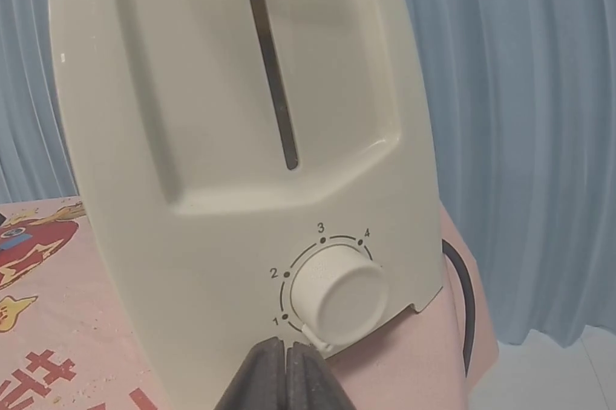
I'm wondering whether the dial located at column 339, row 292 is less wide than 68 mm.
A. No
B. Yes
B
Distance of the dial located at column 339, row 292 from the lens?
A. 89 mm
B. 322 mm
C. 47 mm
D. 170 mm
A
